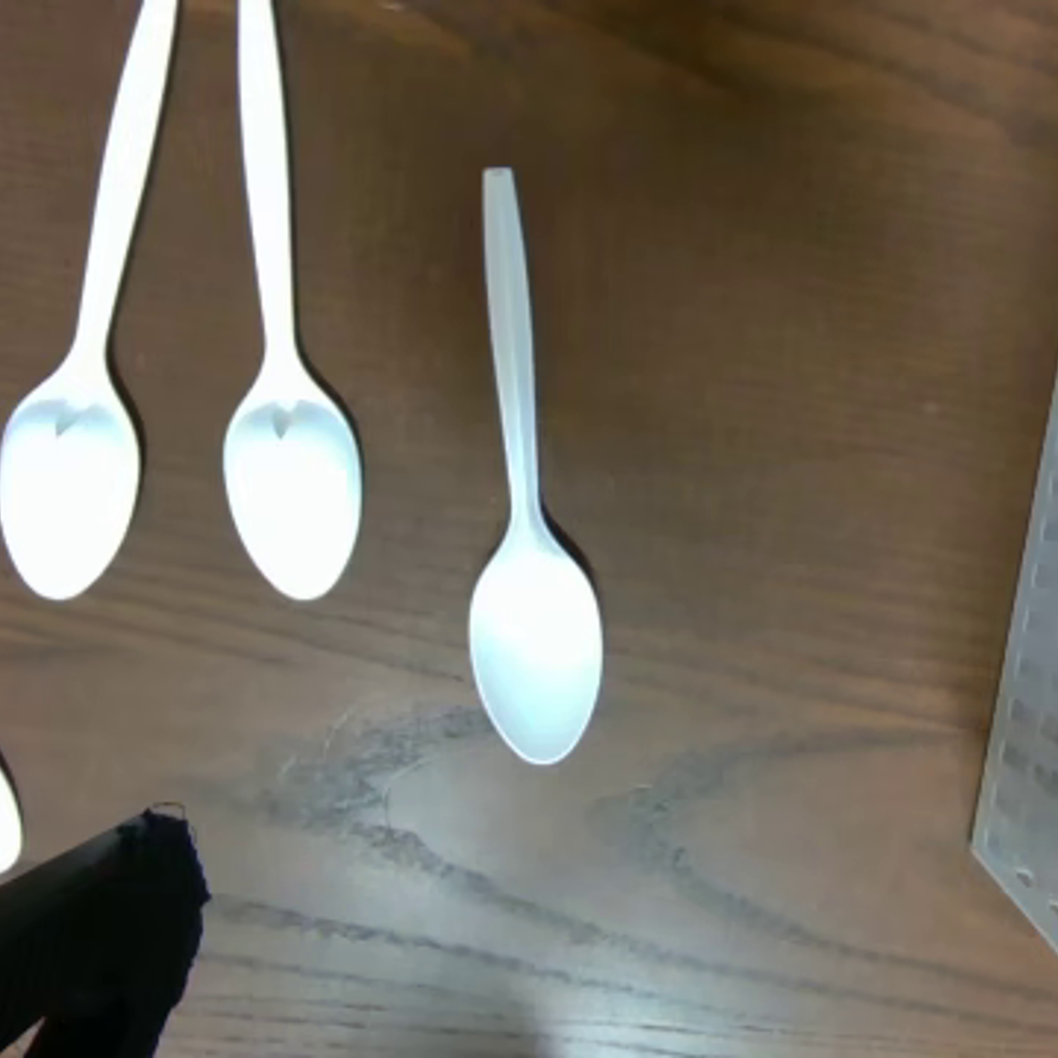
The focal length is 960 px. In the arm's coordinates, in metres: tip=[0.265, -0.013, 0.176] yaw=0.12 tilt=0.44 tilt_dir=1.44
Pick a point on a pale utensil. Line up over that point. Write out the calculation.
Pale utensil: at (533, 630)
Going straight down, the gripper lands at: (560, 625)
Error right in the image ≈ -0.007 m
Error up in the image ≈ -0.001 m
Image right, in the arm's axes = (cos(yaw), sin(yaw)) = (cos(0.12), sin(0.12)) = (0.993, 0.120)
Image up, in the arm's axes = (-sin(yaw), cos(yaw)) = (-0.120, 0.993)
Move = error right * image right + error up * image up = -0.007 * (0.993, 0.120) + (-0.001) * (-0.120, 0.993) = (-0.007, -0.002) m
Target = tip + move = (0.265, -0.013) + (-0.007, -0.002) = (0.258, -0.015) m
Distance to move = sqrt((-0.007)^2 + (-0.002)^2) = 0.007 m
Lined up to begin with (within 0.02 m)? 0.007 < 0.02, so yes
